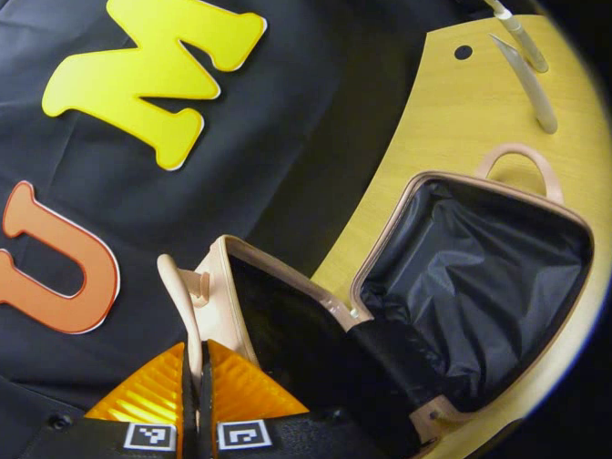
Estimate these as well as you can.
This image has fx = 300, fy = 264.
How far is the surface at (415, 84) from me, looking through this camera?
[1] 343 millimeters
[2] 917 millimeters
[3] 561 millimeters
3
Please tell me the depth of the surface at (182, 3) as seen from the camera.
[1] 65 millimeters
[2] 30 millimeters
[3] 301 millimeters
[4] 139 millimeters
3
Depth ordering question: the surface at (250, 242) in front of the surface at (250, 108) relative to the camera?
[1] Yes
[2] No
2
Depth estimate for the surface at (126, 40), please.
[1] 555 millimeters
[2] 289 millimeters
2
